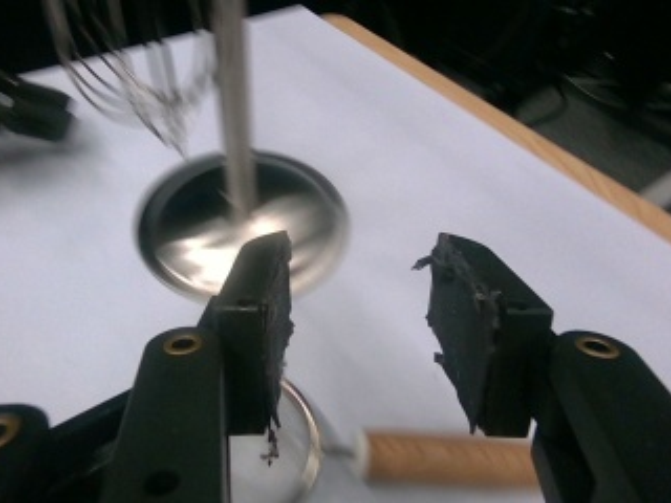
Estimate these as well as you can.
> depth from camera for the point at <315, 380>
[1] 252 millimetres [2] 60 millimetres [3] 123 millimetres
1
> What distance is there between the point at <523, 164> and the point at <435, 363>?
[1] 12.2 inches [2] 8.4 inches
2
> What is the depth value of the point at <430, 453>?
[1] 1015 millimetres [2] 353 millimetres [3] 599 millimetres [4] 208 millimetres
4
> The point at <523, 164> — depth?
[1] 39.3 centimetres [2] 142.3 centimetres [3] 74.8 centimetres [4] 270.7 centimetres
1
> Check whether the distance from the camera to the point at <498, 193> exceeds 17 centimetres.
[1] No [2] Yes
2
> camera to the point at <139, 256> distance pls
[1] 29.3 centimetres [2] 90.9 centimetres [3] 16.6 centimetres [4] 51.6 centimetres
1
